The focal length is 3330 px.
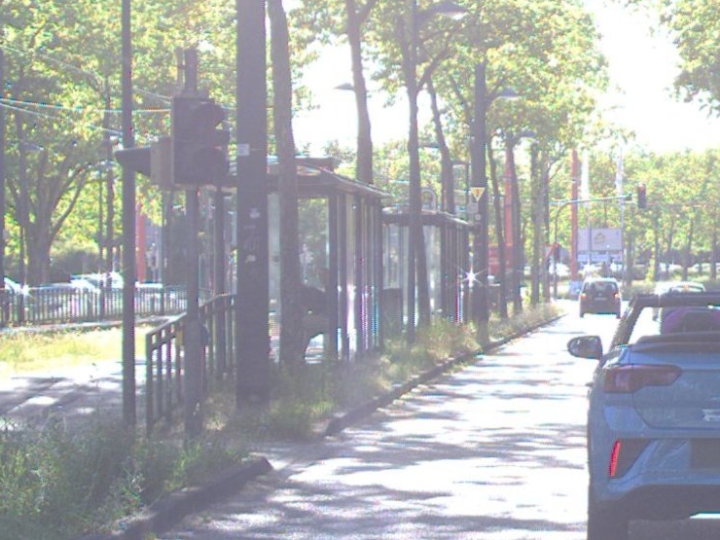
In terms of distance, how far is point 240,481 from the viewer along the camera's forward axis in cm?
2242

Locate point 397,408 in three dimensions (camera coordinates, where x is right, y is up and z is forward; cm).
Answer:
(40, -149, 3614)

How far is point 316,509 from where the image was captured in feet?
70.3

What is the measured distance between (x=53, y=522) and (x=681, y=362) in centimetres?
339

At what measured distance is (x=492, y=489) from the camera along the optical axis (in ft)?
77.9

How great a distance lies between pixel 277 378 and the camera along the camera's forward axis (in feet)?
111

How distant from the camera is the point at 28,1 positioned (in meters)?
78.5

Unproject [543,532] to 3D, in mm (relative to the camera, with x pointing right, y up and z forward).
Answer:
(1090, -1552, 19787)

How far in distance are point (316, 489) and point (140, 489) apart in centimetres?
373

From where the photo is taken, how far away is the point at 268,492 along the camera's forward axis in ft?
76.6

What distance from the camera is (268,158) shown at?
33.9m

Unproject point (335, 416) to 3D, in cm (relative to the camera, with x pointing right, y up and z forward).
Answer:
(-23, -136, 3107)

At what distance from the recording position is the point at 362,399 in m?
34.6

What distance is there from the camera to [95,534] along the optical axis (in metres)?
17.3
